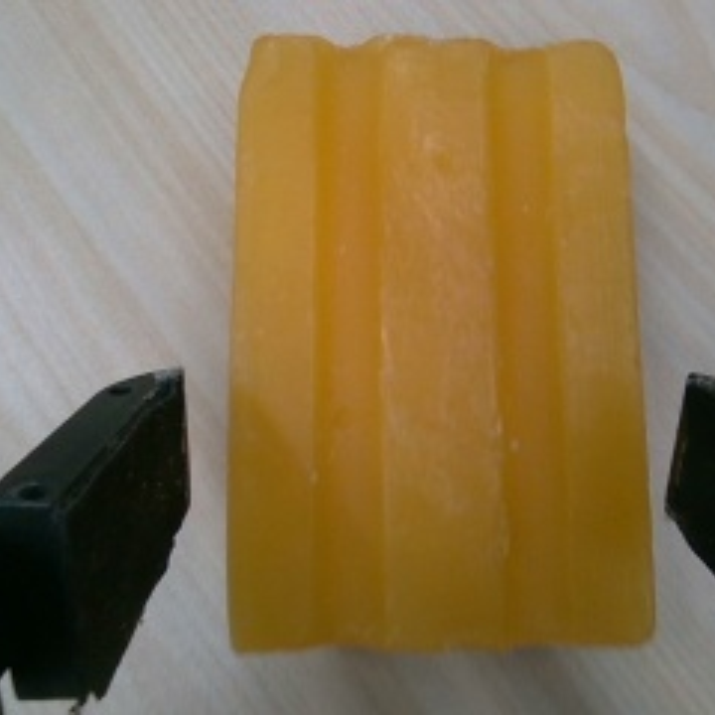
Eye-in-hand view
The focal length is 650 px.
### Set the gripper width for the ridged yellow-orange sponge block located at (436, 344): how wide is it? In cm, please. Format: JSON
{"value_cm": 7.0}

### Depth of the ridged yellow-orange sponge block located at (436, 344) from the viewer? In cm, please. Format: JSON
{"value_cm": 11.1}

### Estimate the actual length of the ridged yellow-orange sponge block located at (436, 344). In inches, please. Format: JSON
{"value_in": 4.2}

